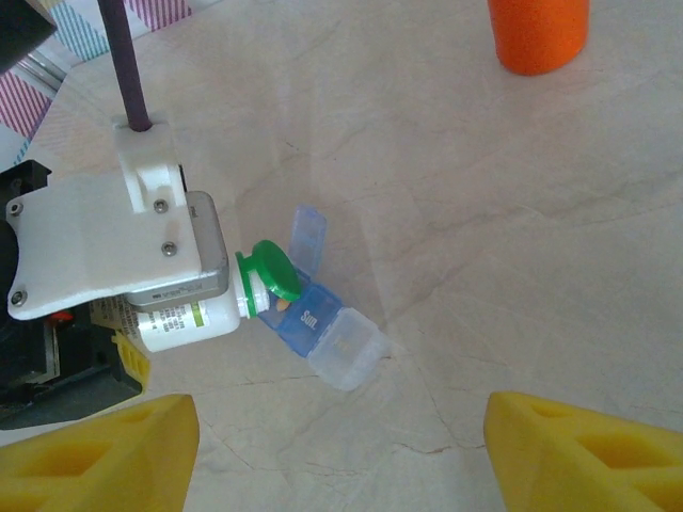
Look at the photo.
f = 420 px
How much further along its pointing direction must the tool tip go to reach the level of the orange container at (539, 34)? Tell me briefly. The orange container: 20.6 cm.
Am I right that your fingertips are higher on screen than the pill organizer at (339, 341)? No.
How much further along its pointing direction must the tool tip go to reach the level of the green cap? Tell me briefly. The green cap: 14.0 cm.
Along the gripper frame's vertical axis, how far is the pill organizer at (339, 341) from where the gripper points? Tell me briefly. Shift 7.5 cm down.
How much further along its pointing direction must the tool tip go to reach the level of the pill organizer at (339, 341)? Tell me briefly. The pill organizer: 12.3 cm.
